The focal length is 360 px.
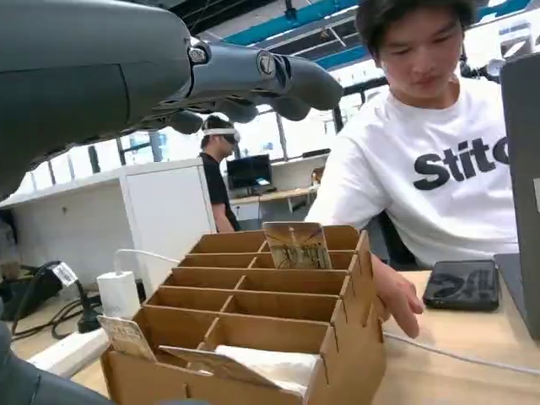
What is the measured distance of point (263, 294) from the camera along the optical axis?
29.8cm

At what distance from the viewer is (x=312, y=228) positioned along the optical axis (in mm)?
293

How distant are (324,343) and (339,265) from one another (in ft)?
0.274

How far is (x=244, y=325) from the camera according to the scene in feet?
0.926

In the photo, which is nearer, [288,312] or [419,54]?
[288,312]

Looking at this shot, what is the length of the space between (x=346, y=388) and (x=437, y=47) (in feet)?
1.825

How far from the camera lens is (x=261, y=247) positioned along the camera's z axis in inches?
13.95

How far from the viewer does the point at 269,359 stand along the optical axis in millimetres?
257

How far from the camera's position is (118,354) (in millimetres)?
291

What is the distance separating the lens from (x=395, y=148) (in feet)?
2.340

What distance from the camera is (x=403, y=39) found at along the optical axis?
1.962ft

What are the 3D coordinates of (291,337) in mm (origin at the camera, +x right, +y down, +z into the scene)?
(15, 98, 264)

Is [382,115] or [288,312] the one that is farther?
[382,115]

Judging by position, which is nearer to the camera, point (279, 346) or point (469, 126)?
point (279, 346)

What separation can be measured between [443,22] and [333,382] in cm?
56.7

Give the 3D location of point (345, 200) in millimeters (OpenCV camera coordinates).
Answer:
(144, -4, 708)

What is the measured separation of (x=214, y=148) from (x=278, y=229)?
176.8cm
